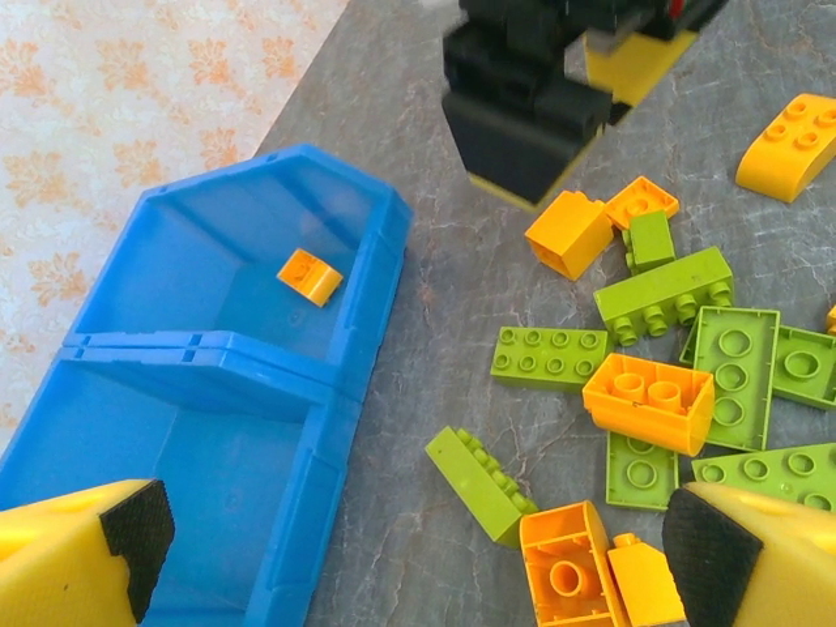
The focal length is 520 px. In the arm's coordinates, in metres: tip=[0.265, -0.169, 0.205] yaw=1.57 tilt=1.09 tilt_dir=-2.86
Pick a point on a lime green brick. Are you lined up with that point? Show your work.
Lime green brick: pixel (643, 470)
Going straight down, the gripper lands at: (603, 579)
Offset right in the image ≈ 0.022 m
Offset up in the image ≈ 0.049 m
Image right, in the arm's axes = (cos(yaw), sin(yaw)) = (cos(1.57), sin(1.57)) = (0.001, 1.000)
Image up, in the arm's axes = (-sin(yaw), cos(yaw)) = (-1.000, 0.001)
Move = offset right · image right + offset up · image up = 0.022 · (0.001, 1.000) + 0.049 · (-1.000, 0.001) = (-0.049, 0.022) m
Goal = tip + move = (0.265, -0.169) + (-0.049, 0.022) = (0.216, -0.147) m
Length of the move = √((-0.049)² + 0.022²) = 0.054 m
Lined up (within 0.02 m)? 0.054 ≥ 0.02, so no
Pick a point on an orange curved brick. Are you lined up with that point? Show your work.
Orange curved brick: pixel (797, 144)
Going straight down, the gripper lands at: (603, 579)
Offset right in the image ≈ 0.137 m
Offset up in the image ≈ 0.201 m
Image right, in the arm's axes = (cos(yaw), sin(yaw)) = (cos(1.57), sin(1.57)) = (0.001, 1.000)
Image up, in the arm's axes = (-sin(yaw), cos(yaw)) = (-1.000, 0.001)
Move = offset right · image right + offset up · image up = 0.137 · (0.001, 1.000) + 0.201 · (-1.000, 0.001) = (-0.201, 0.137) m
Goal = tip + move = (0.265, -0.169) + (-0.201, 0.137) = (0.064, -0.032) m
Length of the move = √((-0.201)² + 0.137²) = 0.243 m
Lined up (within 0.02 m)? 0.243 ≥ 0.02, so no
